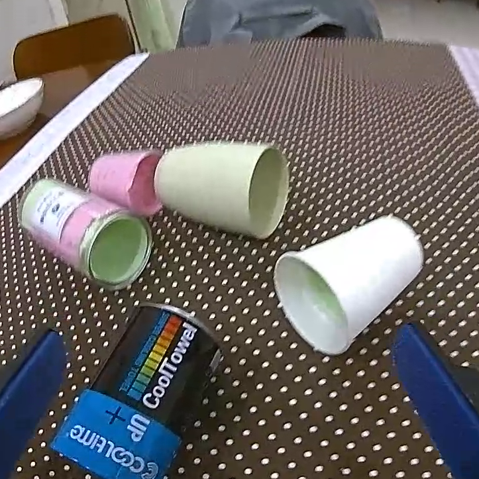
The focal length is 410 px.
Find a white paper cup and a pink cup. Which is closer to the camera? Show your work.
White paper cup: at (332, 286), depth: about 22.4 cm
Pink cup: at (122, 179), depth: about 38.4 cm
Compare the depths: 22.4 < 38.4
Closer: white paper cup
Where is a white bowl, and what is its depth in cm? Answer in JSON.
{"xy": [4, 116], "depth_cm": 61.6}
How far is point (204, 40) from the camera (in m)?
1.003
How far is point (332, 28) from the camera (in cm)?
88.2
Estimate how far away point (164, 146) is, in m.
0.514
